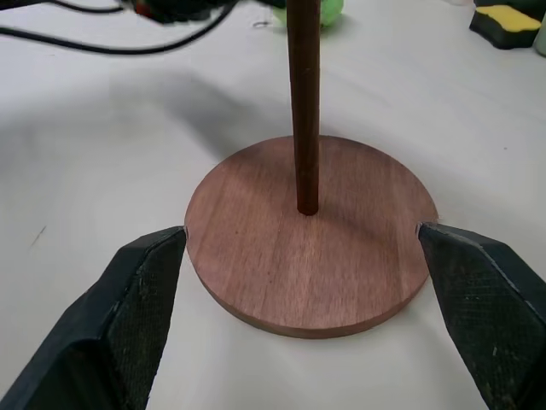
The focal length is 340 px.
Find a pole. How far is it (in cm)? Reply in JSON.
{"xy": [308, 83], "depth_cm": 13.2}
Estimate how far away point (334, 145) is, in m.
0.22
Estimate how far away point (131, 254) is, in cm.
7.4
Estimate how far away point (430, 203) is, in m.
0.18
